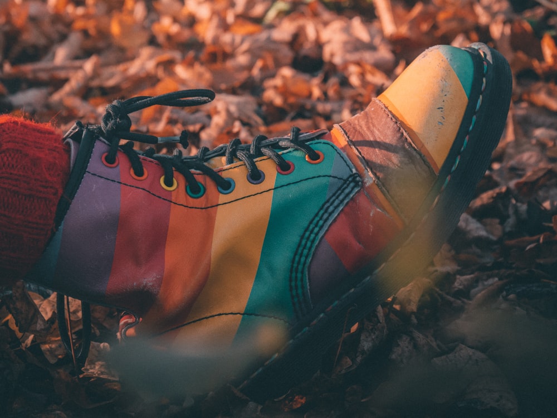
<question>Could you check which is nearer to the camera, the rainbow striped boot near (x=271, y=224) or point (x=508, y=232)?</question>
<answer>The rainbow striped boot near (x=271, y=224)</answer>
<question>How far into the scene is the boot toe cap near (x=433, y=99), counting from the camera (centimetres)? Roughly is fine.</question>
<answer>50 cm</answer>
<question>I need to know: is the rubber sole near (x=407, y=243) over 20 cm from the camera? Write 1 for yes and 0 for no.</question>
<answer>1</answer>
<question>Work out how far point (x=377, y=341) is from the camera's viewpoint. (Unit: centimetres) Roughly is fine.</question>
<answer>48 cm</answer>
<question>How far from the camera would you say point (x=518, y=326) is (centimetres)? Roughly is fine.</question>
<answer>47 cm</answer>
